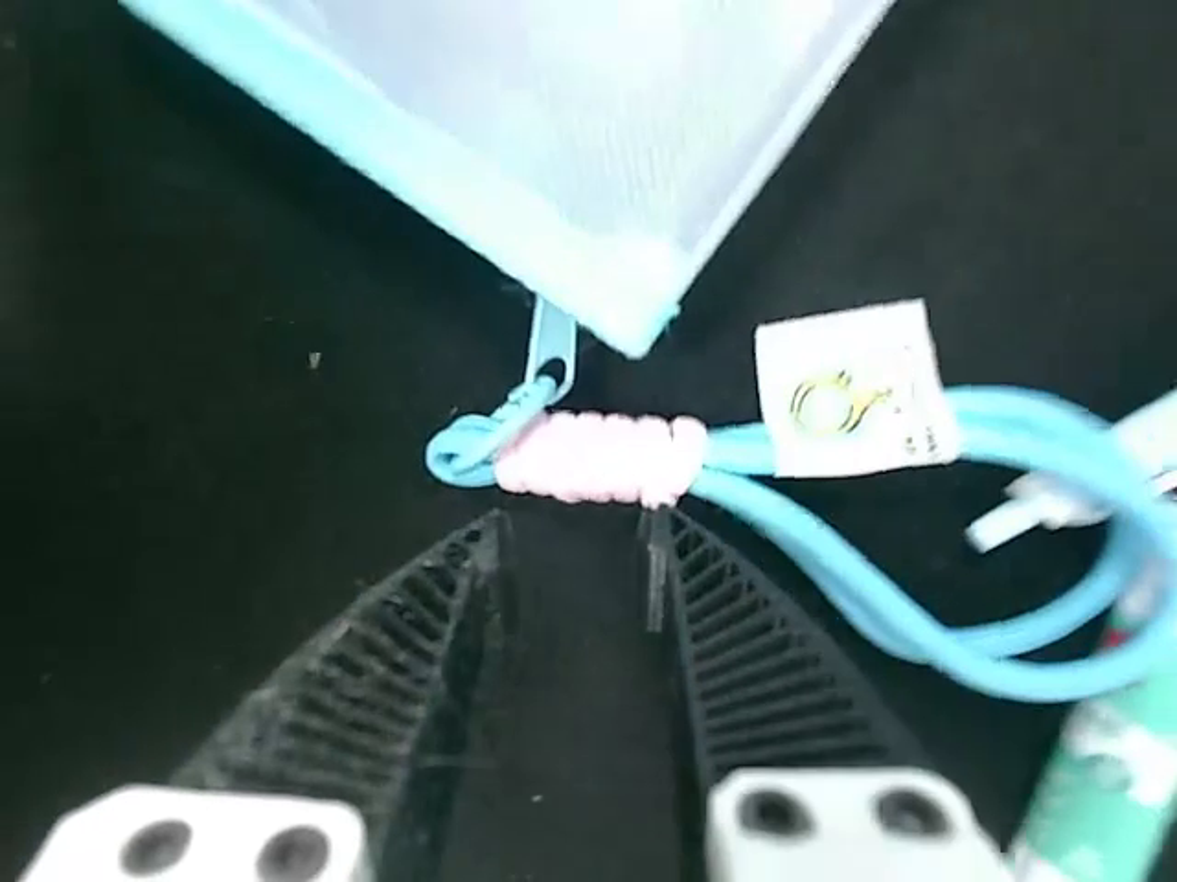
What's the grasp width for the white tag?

Somewhere near 0.031 meters.

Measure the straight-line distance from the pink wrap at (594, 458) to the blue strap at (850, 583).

Straight line: 0.049 meters.

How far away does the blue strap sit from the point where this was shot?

I'd say 0.144 meters.

